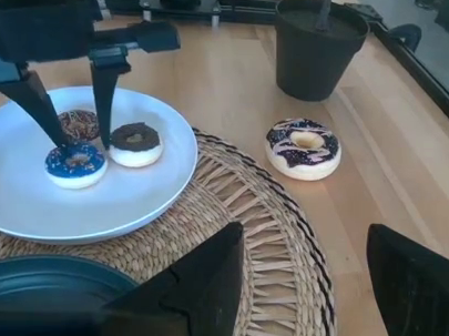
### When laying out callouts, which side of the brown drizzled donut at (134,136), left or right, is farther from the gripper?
left

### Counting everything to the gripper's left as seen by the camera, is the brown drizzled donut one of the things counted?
yes

